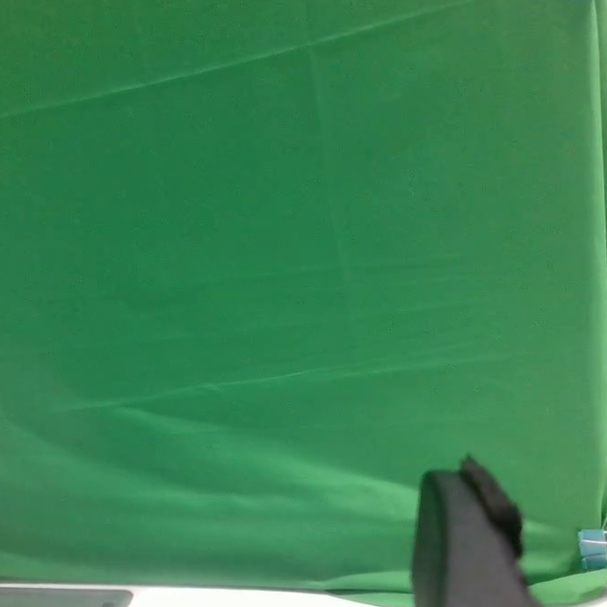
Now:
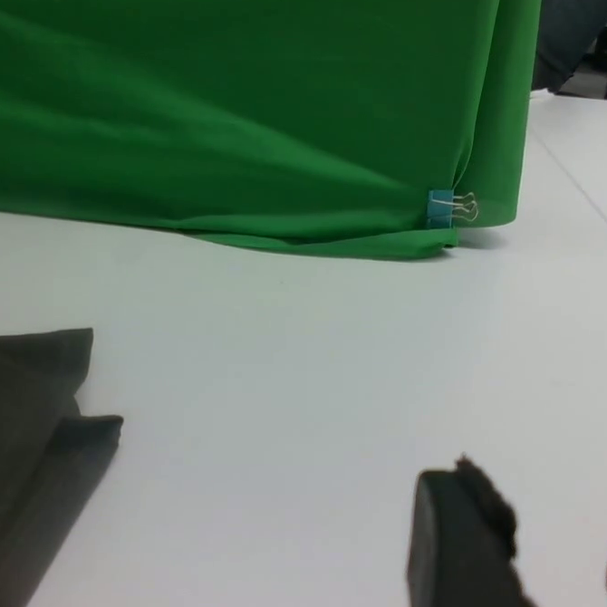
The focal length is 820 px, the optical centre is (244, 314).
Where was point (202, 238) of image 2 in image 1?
[351, 598]
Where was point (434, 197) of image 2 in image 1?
[585, 538]
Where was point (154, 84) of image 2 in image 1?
[286, 457]
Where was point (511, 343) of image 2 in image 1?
out of view
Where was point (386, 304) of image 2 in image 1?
out of view
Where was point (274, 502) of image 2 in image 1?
out of view
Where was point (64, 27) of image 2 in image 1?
[200, 418]
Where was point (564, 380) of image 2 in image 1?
out of view
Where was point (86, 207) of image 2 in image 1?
[234, 574]
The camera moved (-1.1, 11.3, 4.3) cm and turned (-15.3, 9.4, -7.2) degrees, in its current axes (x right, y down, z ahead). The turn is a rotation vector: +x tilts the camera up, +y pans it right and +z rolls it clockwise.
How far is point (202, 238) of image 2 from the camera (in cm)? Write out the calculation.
Match in image 1: (351, 598)
Lens distortion: small
Corrected for the turn = (351, 598) rotated by (15.3, -9.4, 7.2) degrees = (192, 370)
Parallax in y = 370 − 238 = 132 px
Pixels from centre = 370 − 314 = 56 px
Depth = (focal length × move down − pixels from centre × move ahead) / parallax = (820 × 11.3 − 56 × 4.3) / 132 = (9266 − 240.8) / 132 = 9025.2 / 132 = 68.4 cm
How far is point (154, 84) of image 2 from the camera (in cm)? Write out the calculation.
Match in image 1: (286, 457)
Lens distortion: small
Corrected for the turn = (286, 457) rotated by (15.3, -9.4, 7.2) degrees = (146, 232)
Parallax in y = 232 − 84 = 148 px
Pixels from centre = 232 − 314 = -82 px
Depth = (focal length × move down − pixels from centre × move ahead) / parallax = (820 × 11.3 − (-82) × 4.3) / 148 = (9266 − (-352.6)) / 148 = 9618.6 / 148 = 65.0 cm
